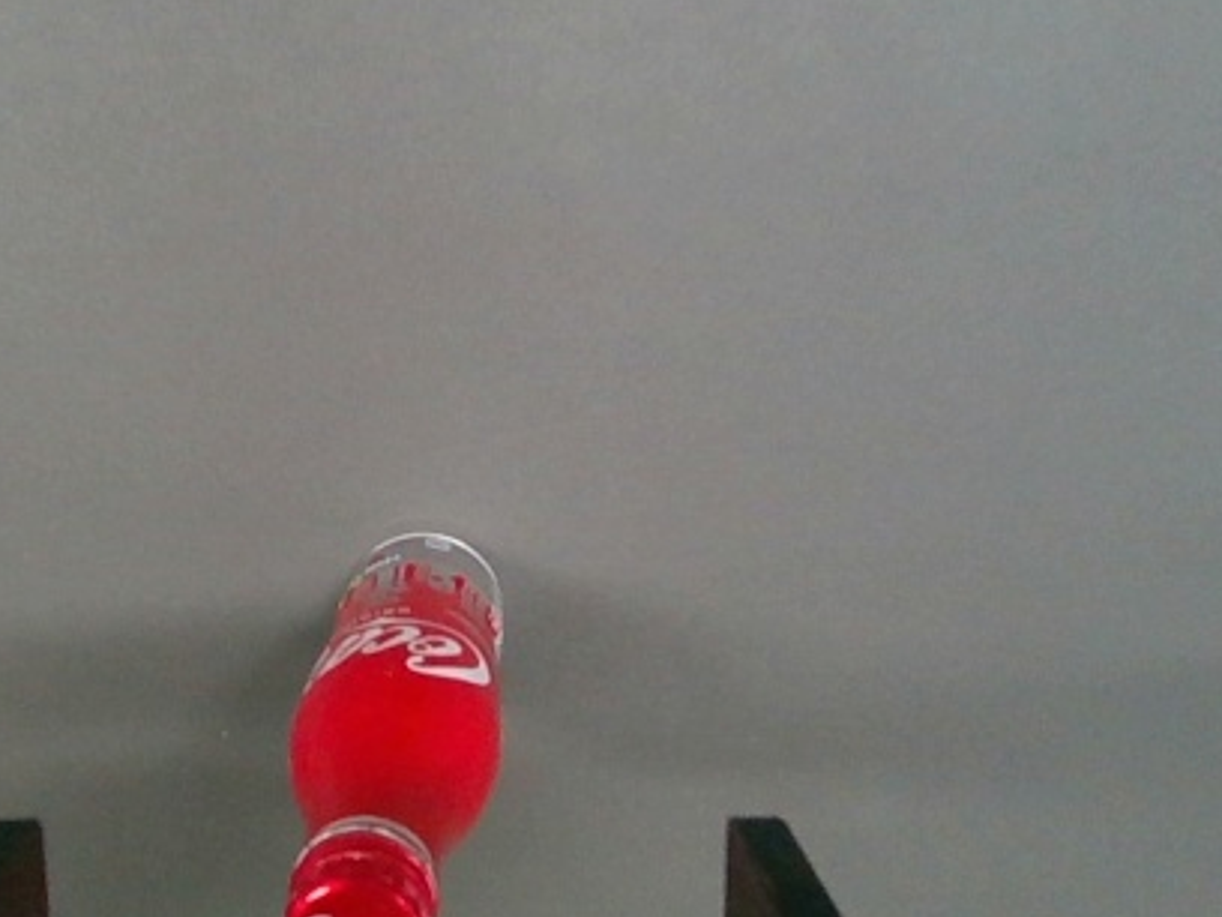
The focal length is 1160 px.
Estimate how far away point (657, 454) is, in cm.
37.4
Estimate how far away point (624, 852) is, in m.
0.41
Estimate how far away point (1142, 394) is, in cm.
36.5
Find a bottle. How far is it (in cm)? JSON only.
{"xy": [393, 726], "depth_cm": 25.6}
